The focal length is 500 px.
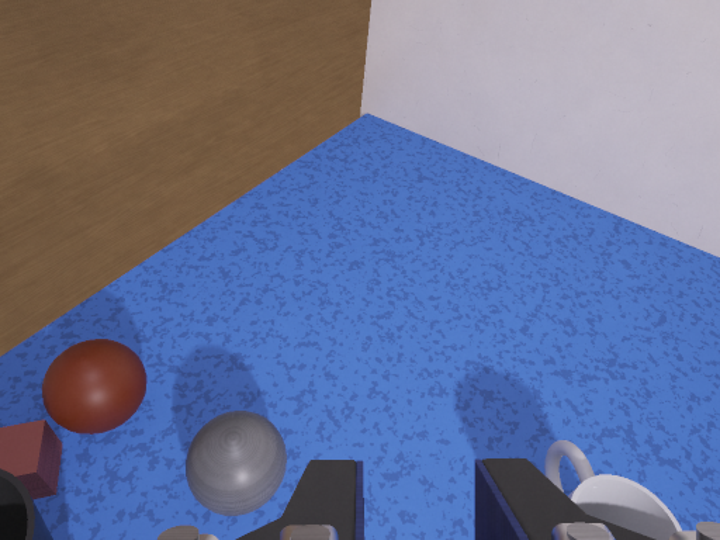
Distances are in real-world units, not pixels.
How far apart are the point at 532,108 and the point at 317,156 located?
0.279m

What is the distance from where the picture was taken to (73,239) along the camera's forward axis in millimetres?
1635

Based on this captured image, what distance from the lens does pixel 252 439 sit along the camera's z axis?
0.321m

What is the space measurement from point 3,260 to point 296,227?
55.63 inches

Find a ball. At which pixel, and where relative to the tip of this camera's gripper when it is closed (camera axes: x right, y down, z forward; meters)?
(235, 463), offset (-0.087, 0.076, 0.223)

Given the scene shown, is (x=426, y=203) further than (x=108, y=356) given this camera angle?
Yes

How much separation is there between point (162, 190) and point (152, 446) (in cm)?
163.9

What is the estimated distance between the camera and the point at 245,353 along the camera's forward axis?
17.44 inches

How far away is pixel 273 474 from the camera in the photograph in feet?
1.062

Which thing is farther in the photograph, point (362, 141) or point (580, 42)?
point (362, 141)

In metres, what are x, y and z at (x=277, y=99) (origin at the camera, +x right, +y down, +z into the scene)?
(-0.395, -0.821, 2.421)

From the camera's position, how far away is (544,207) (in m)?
0.637

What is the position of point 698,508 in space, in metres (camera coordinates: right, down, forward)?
(0.257, 0.181, 0.382)

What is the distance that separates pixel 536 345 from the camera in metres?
0.479

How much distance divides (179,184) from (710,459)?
182.3cm

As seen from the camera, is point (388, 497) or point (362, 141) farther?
point (362, 141)

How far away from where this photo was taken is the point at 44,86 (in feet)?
7.561

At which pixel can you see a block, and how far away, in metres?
(31, 456), 0.328 metres

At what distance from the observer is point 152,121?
2178 mm

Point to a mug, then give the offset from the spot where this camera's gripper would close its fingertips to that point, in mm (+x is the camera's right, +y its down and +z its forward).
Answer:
(612, 495), offset (152, 101, 237)
